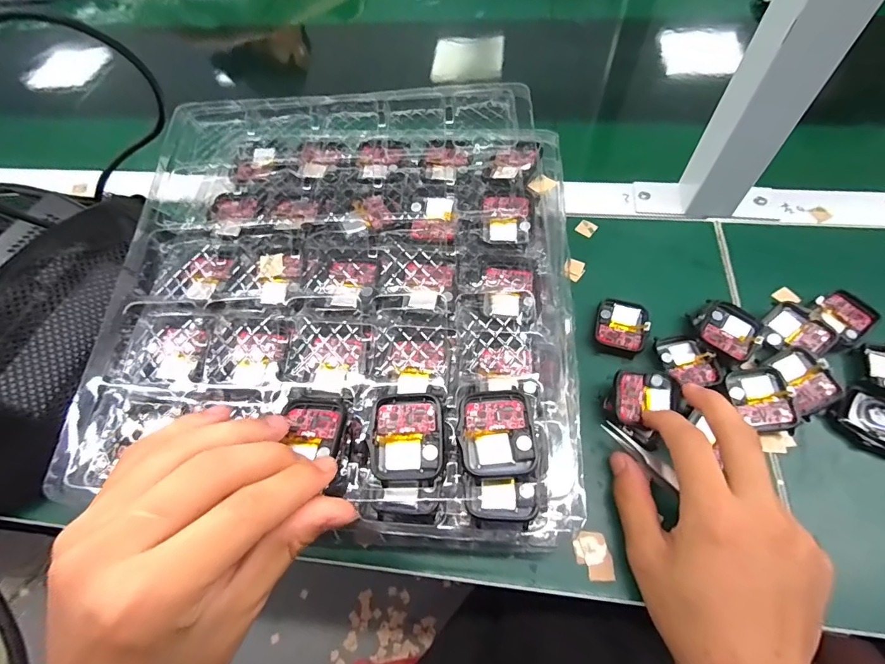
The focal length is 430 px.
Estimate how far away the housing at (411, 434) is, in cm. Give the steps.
Edges: (407, 395), (407, 482)
Real span ≈ 4.5 cm
Span in the image = 482 - 395 = 87 px
Depth = focal length · real span / span in the image = 430 · 4.5 / 87 = 22.2 cm
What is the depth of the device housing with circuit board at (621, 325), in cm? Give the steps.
Edges: (594, 322), (648, 333)
Real span ≈ 4.2 cm
Span in the image = √((648 - 594)² + (333 - 322)²) = 55 px
Depth = focal length · real span / span in the image = 430 · 4.2 / 55 = 32.8 cm
